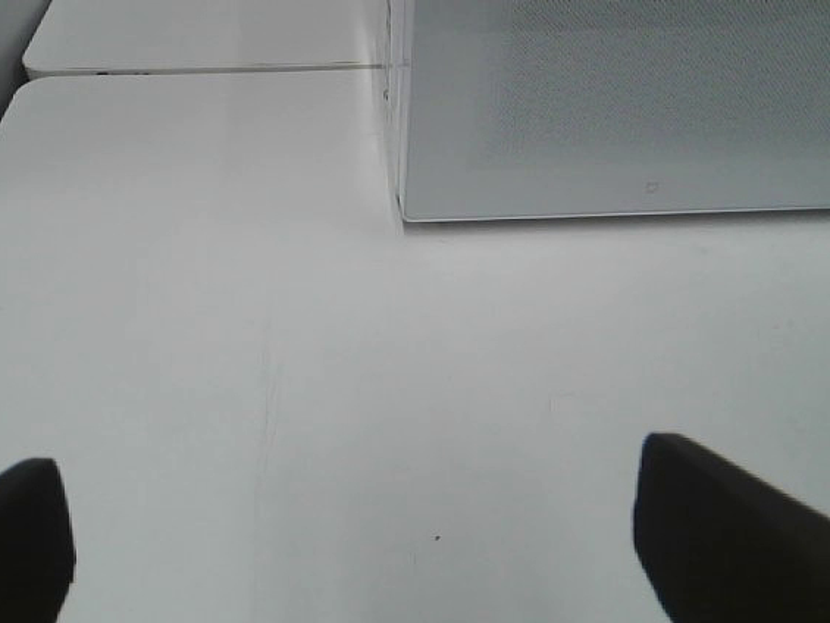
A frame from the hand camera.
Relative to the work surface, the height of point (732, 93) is 0.11 m.
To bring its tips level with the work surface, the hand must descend 0.25 m.
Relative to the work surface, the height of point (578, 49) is 0.14 m.
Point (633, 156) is 0.06 m above the work surface.
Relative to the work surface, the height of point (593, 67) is 0.13 m.
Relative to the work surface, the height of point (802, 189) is 0.03 m.
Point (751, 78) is 0.12 m above the work surface.
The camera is 0.36 m above the work surface.
